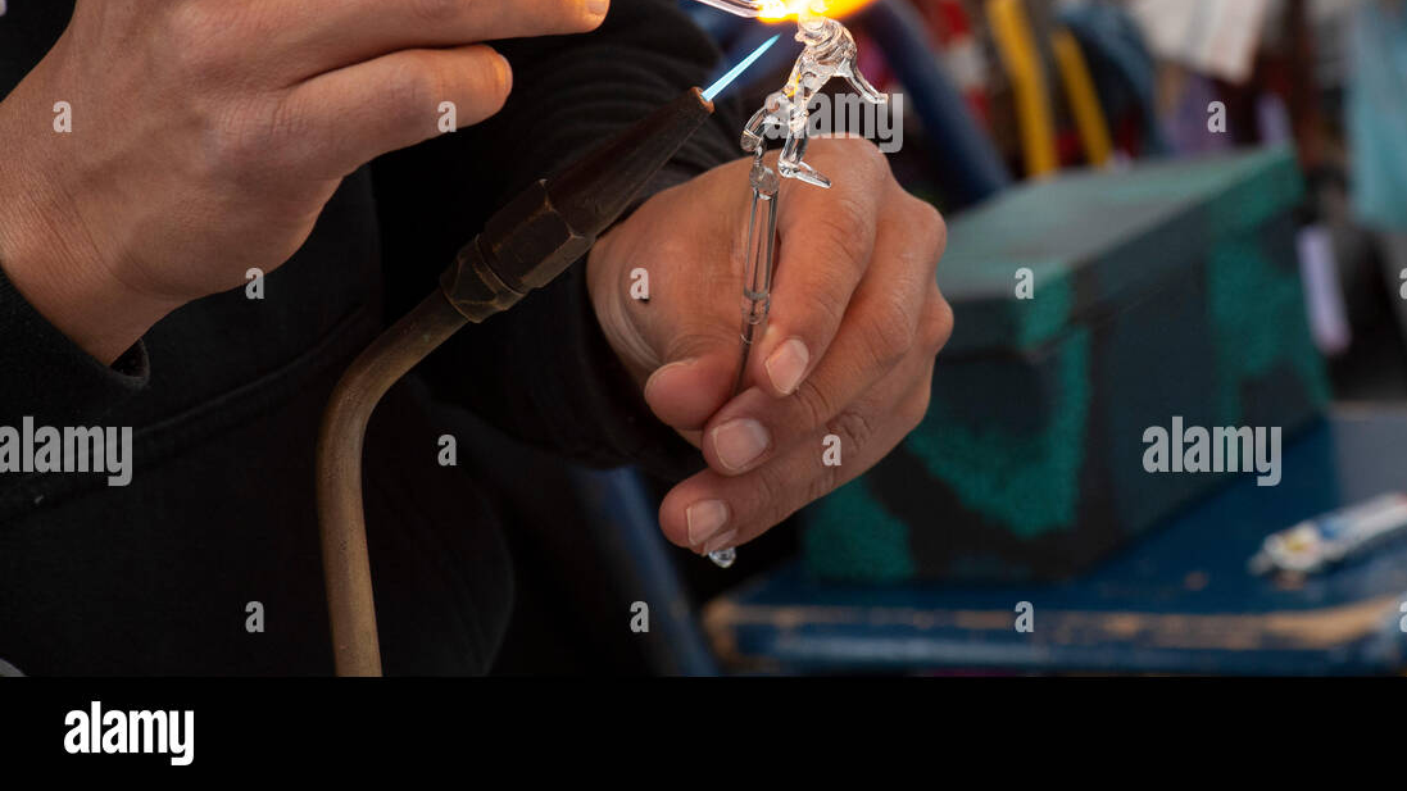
I need the actual distance from the glass figurine located at (802, 90) to the green patterned box located at (1085, 369), not the on-screen one.
1. 411 millimeters 2. 242 millimeters

1.

Which is nearer to the camera, would you say: the green patterned box or the curved metal pipe?
1. the curved metal pipe 2. the green patterned box

1.

Would you mind estimating how wide the curved metal pipe is? Answer in mm.

10 millimeters.

Looking at this photo, what's the depth of the glass figurine?
1. 242 millimeters 2. 506 millimeters 3. 1059 millimeters

2.

how wide would u say the glass figurine is
1. 36 millimeters 2. 22 millimeters

2.

